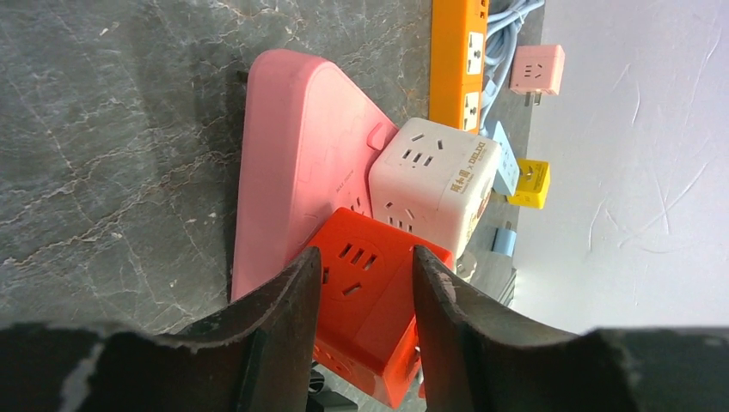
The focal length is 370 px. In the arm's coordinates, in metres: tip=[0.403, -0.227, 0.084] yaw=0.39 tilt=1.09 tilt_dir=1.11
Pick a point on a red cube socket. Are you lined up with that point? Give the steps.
Red cube socket: at (365, 343)
Where the gripper would land if it went straight down: (337, 246)
Error right in the image ≈ -0.018 m, ignoring height (the point only appears right of the landing spot because of the viewpoint)
Error up in the image ≈ -0.025 m
Image right, in the arm's axes = (cos(yaw), sin(yaw)) = (cos(0.39), sin(0.39)) = (0.925, 0.380)
Image up, in the arm's axes = (-sin(yaw), cos(yaw)) = (-0.380, 0.925)
Move = error right × image right + error up × image up = -0.018 × (0.925, 0.380) + (-0.025) × (-0.380, 0.925) = (-0.007, -0.030) m
New position = tip + move = (0.403, -0.227) + (-0.007, -0.030) = (0.396, -0.257) m
Length of the move = √((-0.007)² + (-0.030)²) = 0.031 m
Lined up (within 0.02 m)? 0.031 ≥ 0.02, so no
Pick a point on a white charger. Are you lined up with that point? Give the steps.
White charger: at (433, 167)
Where the gripper would land if it went straight down: (337, 246)
Error right in the image ≈ 0.066 m
Error up in the image ≈ 0.026 m
Image right, in the arm's axes = (cos(yaw), sin(yaw)) = (cos(0.39), sin(0.39)) = (0.925, 0.380)
Image up, in the arm's axes = (-sin(yaw), cos(yaw)) = (-0.380, 0.925)
Move = error right × image right + error up × image up = 0.066 × (0.925, 0.380) + 0.026 × (-0.380, 0.925) = (0.051, 0.049) m
New position = tip + move = (0.403, -0.227) + (0.051, 0.049) = (0.454, -0.178) m
Length of the move = √(0.051² + 0.049²) = 0.071 m
Lined up (within 0.02 m)? 0.071 ≥ 0.02, so no
